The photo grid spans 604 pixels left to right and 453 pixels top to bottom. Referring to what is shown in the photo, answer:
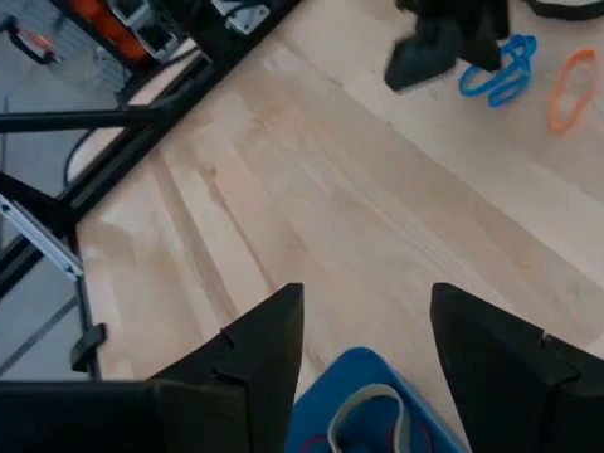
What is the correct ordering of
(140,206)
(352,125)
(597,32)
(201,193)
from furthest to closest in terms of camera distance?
(140,206)
(201,193)
(352,125)
(597,32)

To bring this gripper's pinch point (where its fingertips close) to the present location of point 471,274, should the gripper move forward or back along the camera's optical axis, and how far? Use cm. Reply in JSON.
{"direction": "forward", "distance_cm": 18.9}

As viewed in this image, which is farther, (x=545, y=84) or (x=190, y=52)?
(x=190, y=52)

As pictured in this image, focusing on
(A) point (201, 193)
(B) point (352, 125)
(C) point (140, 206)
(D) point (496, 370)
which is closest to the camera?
(D) point (496, 370)

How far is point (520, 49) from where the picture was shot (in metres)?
0.358

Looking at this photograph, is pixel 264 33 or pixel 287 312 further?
pixel 264 33

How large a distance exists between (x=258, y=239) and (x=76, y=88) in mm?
3392

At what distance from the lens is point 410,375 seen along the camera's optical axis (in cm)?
29.0

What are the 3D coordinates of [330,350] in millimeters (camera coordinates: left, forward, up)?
(-24, 333, -102)

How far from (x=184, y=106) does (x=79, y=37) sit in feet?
7.203

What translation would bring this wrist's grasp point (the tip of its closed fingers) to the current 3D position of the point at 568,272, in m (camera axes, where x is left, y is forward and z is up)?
(-0.163, 0.154, -0.012)

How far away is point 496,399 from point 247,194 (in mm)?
418

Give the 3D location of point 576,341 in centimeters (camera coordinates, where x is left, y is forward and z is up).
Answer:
(-17.3, 24.4, -7.3)

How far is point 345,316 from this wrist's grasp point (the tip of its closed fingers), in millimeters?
238

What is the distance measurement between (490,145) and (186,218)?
35.4 cm

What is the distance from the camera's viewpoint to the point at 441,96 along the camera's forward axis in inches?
15.14

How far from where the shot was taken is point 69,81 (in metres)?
3.334

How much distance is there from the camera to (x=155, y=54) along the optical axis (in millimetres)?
2073

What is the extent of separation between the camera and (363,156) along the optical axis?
40.4 centimetres

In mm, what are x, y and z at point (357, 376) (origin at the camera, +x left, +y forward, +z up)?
(-38, 271, -101)

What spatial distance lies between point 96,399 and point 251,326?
0.043m

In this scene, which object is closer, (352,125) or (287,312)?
(287,312)

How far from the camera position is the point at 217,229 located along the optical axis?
472 mm

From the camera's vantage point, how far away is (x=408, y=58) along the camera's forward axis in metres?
0.277

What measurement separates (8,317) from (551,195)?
279.9 cm

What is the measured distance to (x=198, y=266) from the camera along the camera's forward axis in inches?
18.20

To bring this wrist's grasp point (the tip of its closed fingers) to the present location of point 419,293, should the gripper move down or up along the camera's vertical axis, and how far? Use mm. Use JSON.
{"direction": "down", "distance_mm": 33}
